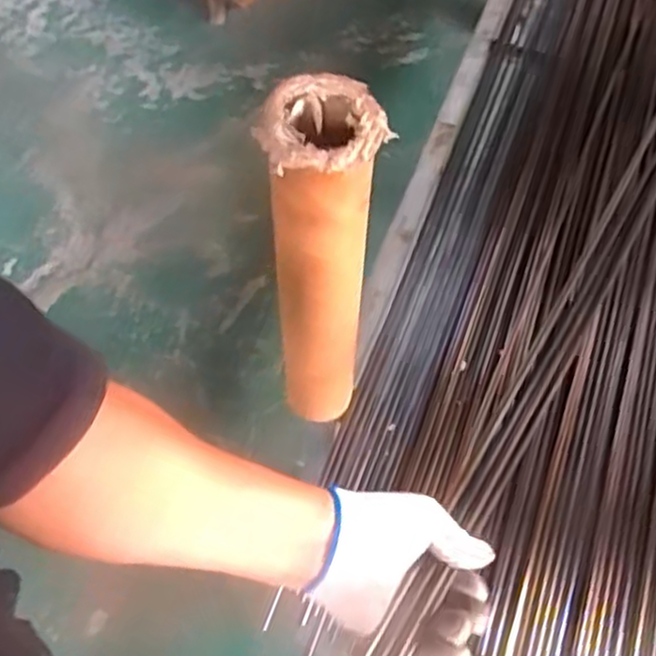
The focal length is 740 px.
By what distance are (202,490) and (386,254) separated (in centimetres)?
74.5

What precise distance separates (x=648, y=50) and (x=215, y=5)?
1.32m

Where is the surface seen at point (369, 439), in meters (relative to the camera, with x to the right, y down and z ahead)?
(0.060, 0.161, 1.062)

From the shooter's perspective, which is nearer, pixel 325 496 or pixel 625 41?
pixel 325 496

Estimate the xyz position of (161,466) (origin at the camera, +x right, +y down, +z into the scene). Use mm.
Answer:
(-107, 89, 477)

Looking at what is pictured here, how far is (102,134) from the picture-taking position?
209.9 centimetres

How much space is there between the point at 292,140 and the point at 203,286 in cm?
126.2

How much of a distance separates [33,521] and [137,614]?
1.04m

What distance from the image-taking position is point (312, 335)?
802mm

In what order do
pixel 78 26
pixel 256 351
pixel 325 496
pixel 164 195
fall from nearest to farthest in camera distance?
pixel 325 496, pixel 256 351, pixel 164 195, pixel 78 26

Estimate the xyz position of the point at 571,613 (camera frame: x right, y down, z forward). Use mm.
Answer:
(299, 350, 889)

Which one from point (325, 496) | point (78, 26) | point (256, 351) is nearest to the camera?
point (325, 496)

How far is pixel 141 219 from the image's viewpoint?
1.97m

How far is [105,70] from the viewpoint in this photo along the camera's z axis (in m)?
2.18

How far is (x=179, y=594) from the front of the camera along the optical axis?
140.4cm

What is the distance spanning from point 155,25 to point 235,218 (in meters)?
0.83

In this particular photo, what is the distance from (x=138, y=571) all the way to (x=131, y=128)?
48.68 inches

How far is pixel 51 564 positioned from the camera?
1401mm

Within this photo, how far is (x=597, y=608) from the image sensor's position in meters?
0.90

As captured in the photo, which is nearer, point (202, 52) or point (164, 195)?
point (164, 195)

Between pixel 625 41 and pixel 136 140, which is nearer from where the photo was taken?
pixel 625 41

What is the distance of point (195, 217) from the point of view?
1935mm

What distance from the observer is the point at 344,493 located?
53.4 centimetres
